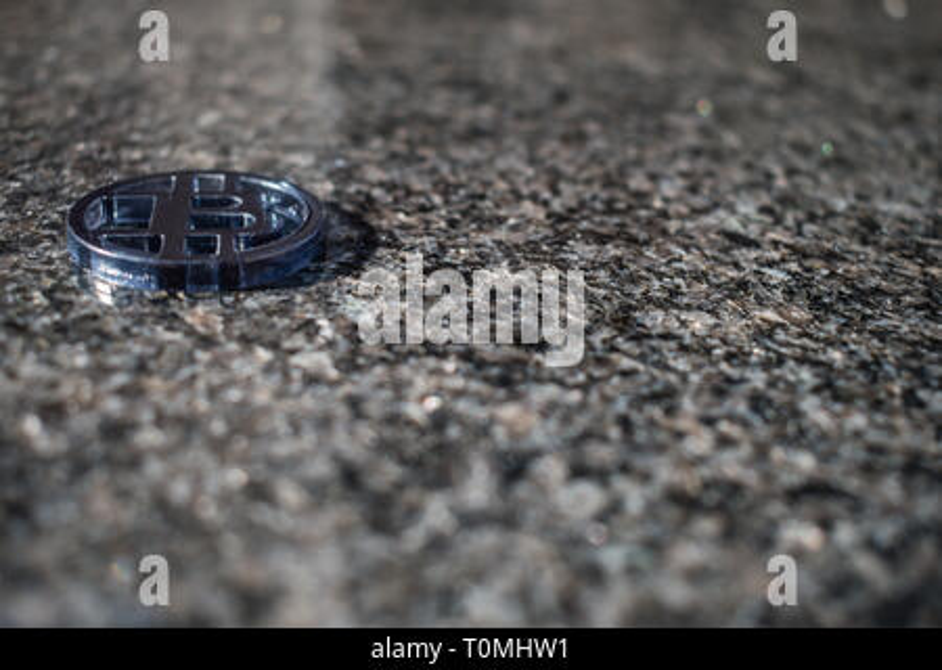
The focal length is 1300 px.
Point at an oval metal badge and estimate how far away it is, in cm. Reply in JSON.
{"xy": [195, 231], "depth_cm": 15.1}
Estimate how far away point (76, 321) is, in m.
0.139
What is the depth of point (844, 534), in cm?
12.2
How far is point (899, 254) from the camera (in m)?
0.170
